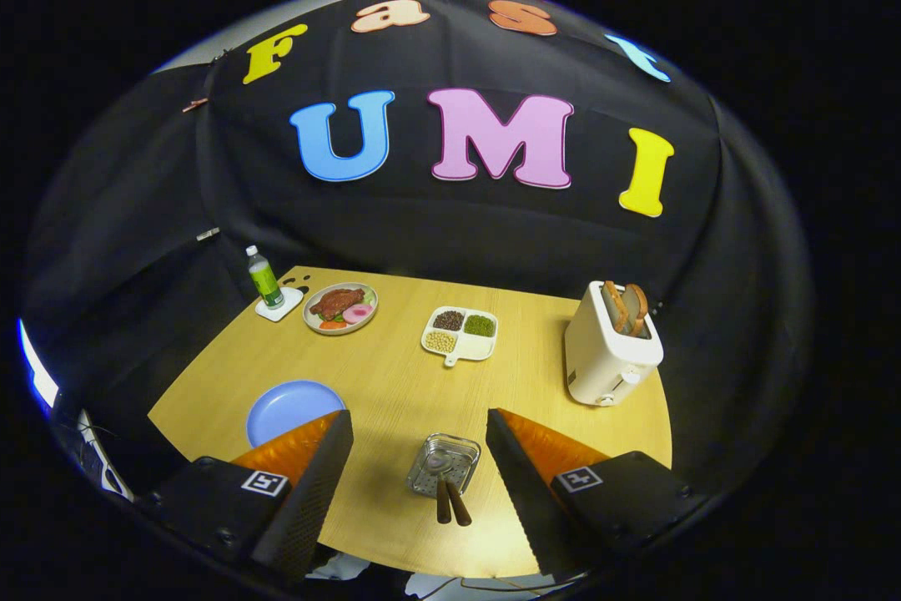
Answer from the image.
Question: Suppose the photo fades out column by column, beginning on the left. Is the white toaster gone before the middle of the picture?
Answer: No.

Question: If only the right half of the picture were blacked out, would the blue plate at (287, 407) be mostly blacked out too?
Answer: No.

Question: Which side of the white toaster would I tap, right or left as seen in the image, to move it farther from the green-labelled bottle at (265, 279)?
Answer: Left.

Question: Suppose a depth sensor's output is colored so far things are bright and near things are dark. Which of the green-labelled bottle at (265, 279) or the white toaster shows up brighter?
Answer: The green-labelled bottle.

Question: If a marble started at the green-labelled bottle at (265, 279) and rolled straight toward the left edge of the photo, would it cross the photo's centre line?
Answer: No.

